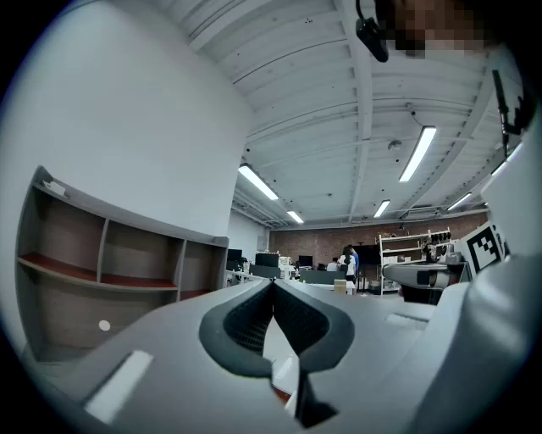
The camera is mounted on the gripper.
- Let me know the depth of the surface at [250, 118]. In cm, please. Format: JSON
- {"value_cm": 122.5}
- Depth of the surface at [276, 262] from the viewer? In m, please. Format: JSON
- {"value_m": 2.629}
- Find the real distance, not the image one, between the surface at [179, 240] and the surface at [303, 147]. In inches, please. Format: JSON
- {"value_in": 80.4}
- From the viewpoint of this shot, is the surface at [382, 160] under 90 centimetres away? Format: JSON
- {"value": false}
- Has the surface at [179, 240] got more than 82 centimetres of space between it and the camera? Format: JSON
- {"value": false}
